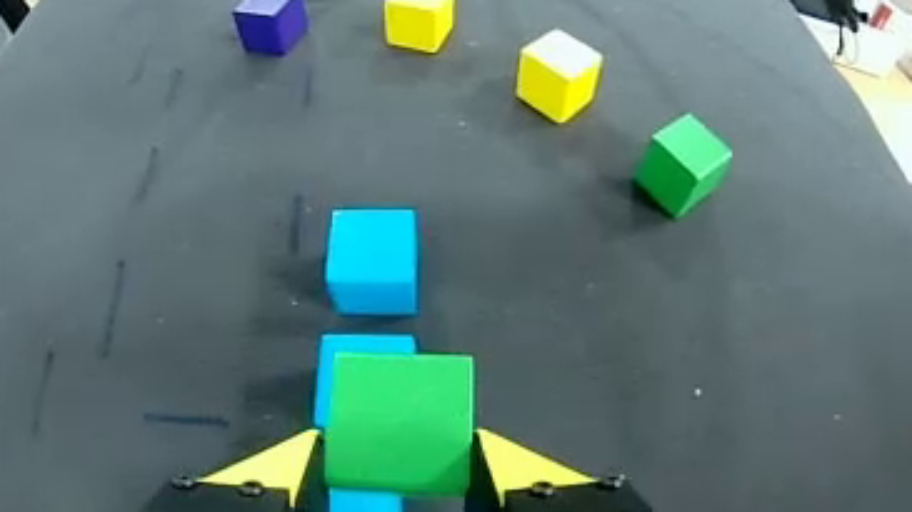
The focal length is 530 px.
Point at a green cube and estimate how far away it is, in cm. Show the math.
Position in the image: (398, 438)
Opposite edges: (328, 423), (473, 426)
Size in pixels = sqrt((473 - 328)**2 + (426 - 423)**2) = 145 px
Actual size ~ 3.0 cm
Distance from the camera = focal length * actual size / size in pixels = 530 * 3.0 / 145 = 11.0 cm
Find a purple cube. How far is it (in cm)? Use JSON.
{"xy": [268, 16], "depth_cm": 26.9}
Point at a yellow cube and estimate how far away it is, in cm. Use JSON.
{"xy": [558, 66], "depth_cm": 23.0}
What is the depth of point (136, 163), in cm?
25.6
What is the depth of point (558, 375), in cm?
18.5
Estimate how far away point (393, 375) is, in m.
0.11
